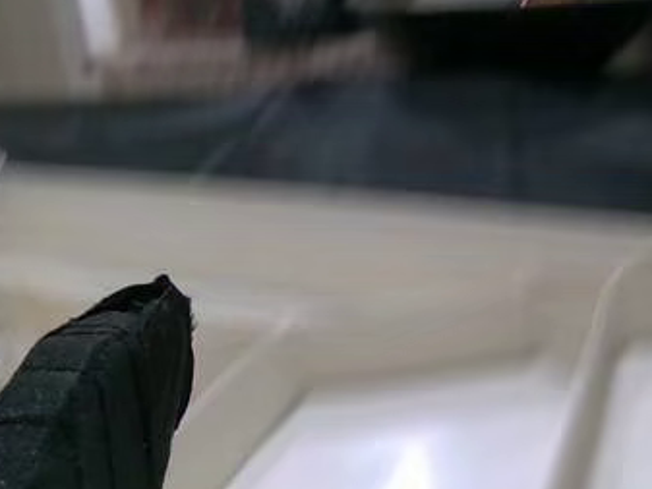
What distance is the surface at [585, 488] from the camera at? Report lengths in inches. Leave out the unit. 8.5
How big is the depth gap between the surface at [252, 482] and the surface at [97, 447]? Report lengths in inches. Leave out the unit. 6.4
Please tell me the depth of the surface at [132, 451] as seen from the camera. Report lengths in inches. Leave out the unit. 3.3
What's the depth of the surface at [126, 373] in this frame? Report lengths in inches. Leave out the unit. 3.3
